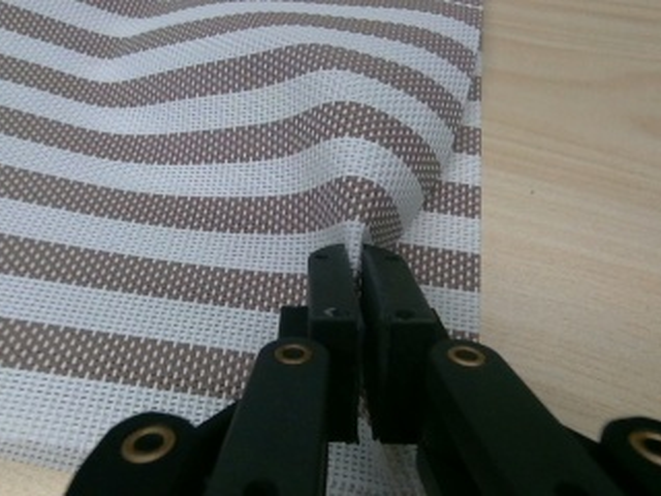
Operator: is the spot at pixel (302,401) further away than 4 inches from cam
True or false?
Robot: False.
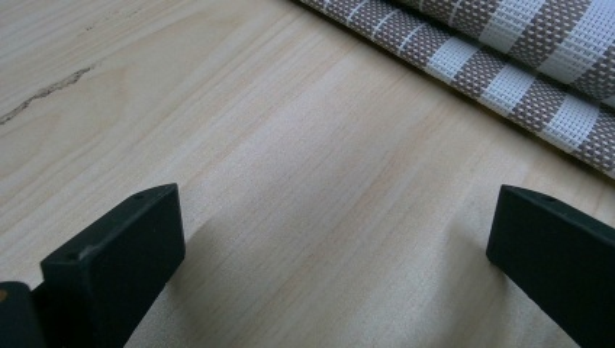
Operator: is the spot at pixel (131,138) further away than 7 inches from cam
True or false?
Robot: False.
